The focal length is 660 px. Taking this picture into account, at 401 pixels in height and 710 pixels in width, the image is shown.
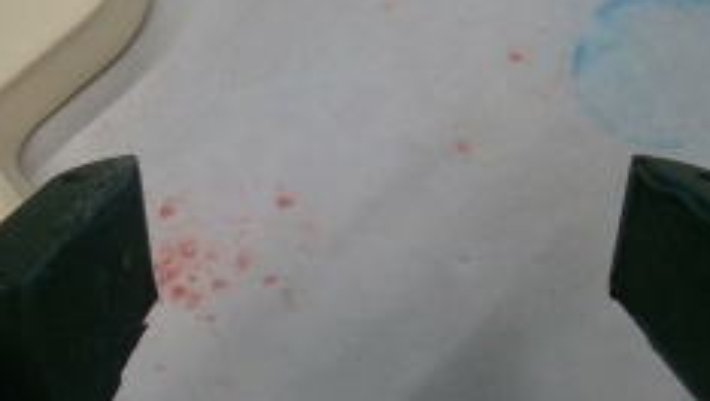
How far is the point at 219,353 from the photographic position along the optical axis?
0.490 feet

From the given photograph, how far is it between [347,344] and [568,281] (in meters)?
0.049

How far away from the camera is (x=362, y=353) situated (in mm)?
141

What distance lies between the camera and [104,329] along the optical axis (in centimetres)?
9.0

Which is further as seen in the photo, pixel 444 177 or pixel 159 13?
pixel 159 13

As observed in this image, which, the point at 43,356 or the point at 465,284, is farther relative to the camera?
the point at 465,284

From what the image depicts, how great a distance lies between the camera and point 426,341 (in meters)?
0.139

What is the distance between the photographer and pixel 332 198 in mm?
163

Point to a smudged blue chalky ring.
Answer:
(681, 62)

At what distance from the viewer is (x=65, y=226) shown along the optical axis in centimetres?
8.4

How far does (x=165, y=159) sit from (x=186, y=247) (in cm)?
3.0

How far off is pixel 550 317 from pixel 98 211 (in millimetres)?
91

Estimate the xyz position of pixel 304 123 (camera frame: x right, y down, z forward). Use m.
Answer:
(-0.013, -0.020, 0.177)

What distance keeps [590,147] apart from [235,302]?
0.295 ft

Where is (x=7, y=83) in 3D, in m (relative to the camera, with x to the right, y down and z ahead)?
(-0.097, -0.033, 0.185)

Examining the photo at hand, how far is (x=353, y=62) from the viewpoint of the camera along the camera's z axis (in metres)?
0.183

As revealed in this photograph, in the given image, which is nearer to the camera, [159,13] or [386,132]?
[386,132]

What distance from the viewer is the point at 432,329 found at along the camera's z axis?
140mm
